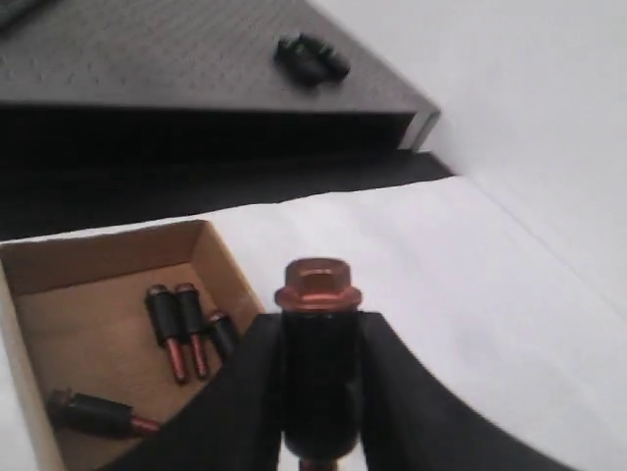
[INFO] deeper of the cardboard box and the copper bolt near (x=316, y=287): The cardboard box
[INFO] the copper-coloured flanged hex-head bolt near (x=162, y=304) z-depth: 33 cm
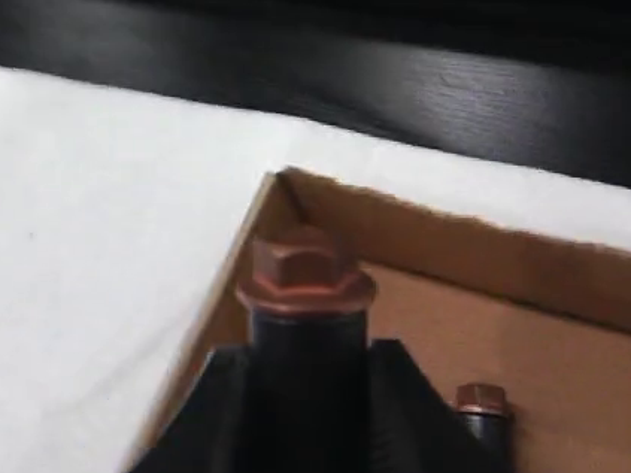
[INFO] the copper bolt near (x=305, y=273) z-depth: 11 cm
